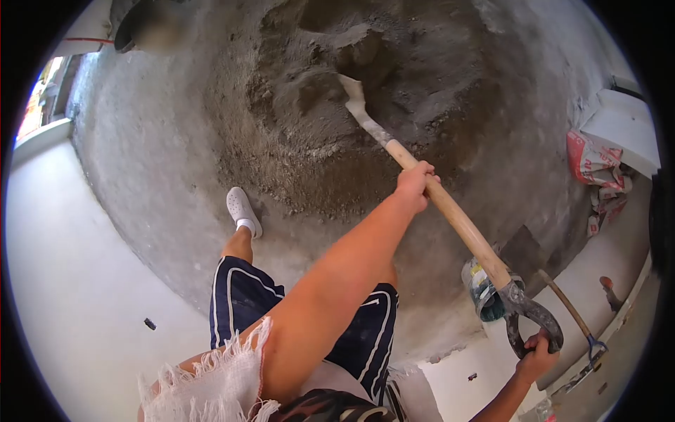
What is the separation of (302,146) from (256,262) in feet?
2.363

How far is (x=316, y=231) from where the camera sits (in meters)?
1.024

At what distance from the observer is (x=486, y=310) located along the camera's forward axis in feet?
3.080

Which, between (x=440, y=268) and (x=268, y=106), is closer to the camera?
(x=268, y=106)

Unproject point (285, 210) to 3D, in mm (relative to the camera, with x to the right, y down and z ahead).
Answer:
(-239, -63, 978)

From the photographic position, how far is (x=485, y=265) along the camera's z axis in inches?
12.22

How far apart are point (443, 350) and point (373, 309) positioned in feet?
5.148

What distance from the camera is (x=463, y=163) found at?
0.846 meters

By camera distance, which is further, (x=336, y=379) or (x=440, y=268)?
(x=440, y=268)

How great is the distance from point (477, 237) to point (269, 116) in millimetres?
743

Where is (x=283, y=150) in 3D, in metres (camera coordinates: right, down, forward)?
(-0.192, -0.259, 0.714)

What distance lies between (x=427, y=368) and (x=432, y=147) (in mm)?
1955

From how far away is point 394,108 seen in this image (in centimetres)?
71.9

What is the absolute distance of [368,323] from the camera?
0.514 meters

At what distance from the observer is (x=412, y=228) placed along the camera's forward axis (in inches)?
38.66

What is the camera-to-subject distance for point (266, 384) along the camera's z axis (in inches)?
5.17

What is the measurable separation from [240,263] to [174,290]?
131.8 cm

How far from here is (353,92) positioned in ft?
1.862

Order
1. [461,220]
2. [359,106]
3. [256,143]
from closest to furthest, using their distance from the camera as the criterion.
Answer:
[461,220] → [359,106] → [256,143]

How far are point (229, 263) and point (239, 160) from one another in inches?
19.12

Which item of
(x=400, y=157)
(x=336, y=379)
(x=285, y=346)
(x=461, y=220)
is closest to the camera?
(x=285, y=346)

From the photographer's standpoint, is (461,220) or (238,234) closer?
(461,220)

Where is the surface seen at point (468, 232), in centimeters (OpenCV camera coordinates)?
(24.1, 1.5, 34.6)
